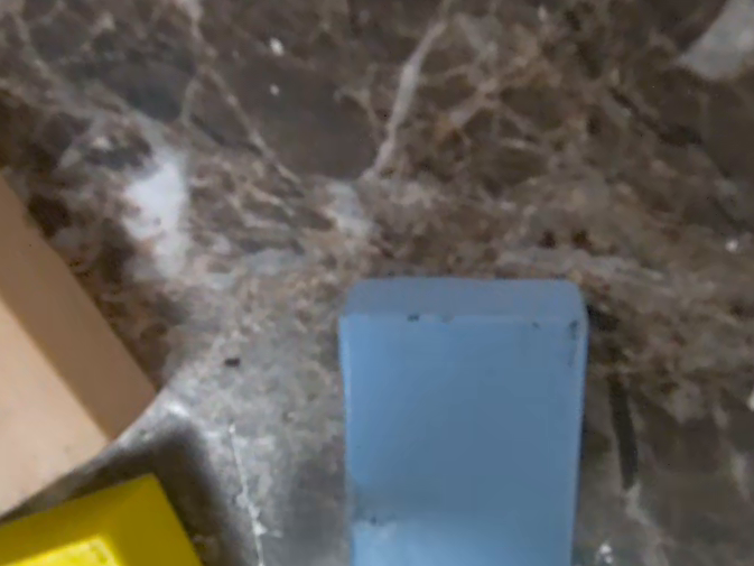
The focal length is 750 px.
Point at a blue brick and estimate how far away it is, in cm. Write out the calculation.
Position in the image: (462, 511)
Edge pixels: (350, 513), (574, 520)
Size in the image = √((574 − 350)² + (520 − 513)²) = 224 px
Physical size ≈ 2.8 cm
Depth = focal length × physical size ÷ size in the image = 750 × 2.8 ÷ 224 = 9.4 cm
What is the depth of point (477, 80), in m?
0.091
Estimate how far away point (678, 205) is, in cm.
9.4
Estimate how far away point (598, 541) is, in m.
0.110
